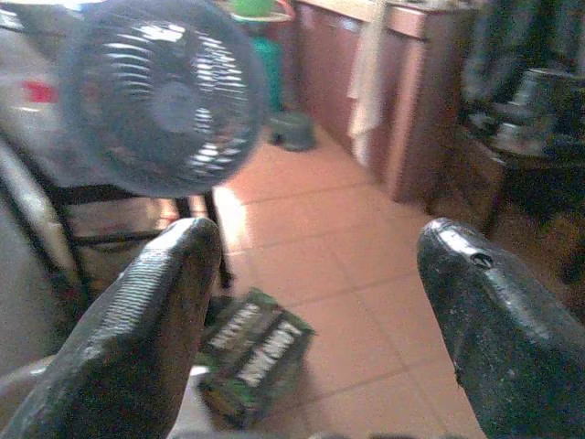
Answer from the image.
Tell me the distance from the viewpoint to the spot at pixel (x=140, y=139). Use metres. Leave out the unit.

0.447

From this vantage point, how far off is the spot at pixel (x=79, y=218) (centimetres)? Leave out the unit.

86.1

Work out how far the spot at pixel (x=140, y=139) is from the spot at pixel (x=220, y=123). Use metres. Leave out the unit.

0.100

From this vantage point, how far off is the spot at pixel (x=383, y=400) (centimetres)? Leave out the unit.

82.3

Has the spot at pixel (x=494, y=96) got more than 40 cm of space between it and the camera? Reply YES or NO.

YES

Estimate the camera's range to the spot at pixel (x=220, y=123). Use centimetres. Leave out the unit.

47.8

